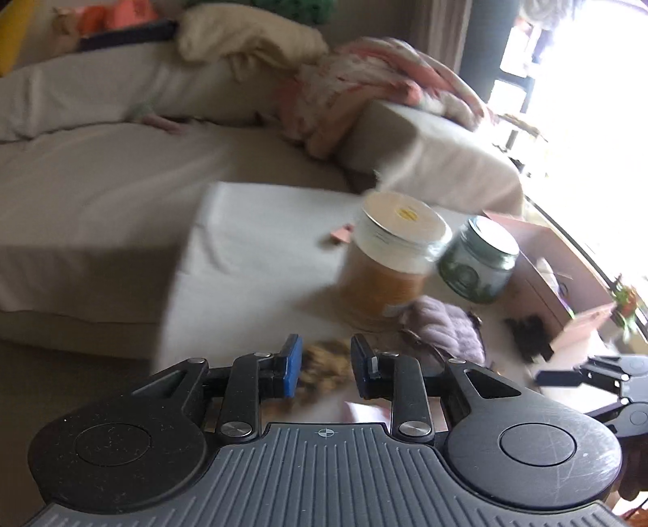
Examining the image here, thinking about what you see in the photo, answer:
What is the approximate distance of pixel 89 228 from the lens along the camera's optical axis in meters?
0.390

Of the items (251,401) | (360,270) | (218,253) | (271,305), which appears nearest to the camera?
(251,401)

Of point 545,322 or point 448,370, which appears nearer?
point 448,370

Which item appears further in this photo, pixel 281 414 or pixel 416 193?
pixel 416 193

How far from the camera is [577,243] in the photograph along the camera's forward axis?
5.405 ft

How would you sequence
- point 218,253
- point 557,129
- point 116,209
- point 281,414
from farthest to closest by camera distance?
point 557,129
point 116,209
point 218,253
point 281,414

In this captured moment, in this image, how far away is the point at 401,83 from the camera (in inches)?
20.70

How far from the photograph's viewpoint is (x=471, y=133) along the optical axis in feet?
1.707

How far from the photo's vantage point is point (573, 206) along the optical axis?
1757 millimetres

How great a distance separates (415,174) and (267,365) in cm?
42.2

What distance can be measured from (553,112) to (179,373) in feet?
9.587

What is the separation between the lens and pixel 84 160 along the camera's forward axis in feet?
1.652

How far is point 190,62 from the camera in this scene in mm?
688

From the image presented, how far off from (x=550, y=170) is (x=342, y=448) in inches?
103.58

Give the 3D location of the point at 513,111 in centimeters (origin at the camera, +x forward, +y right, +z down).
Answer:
(183.7, 150.0, -124.6)

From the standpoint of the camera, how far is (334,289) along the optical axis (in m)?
0.293

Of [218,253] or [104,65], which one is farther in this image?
[104,65]

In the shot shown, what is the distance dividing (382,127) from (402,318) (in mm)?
392

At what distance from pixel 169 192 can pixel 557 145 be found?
254.9 centimetres

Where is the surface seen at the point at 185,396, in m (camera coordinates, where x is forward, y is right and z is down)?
(0.069, -0.037, 0.034)

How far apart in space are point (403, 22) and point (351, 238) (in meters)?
1.031

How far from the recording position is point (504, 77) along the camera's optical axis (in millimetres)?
2182

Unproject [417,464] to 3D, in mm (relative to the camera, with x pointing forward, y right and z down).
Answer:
(48, 18, 38)
